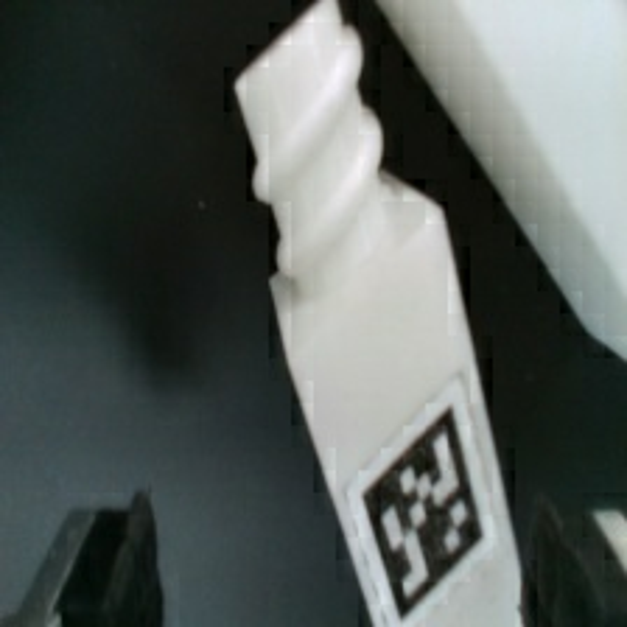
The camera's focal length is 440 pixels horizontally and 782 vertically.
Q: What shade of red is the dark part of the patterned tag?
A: Black
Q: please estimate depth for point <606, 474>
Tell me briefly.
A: Roughly 0.136 m.
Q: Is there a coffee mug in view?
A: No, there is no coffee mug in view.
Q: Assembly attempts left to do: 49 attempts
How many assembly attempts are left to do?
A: 49 attempts
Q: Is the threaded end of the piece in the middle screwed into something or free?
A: Free, not screwed in
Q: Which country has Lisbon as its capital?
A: Portugal
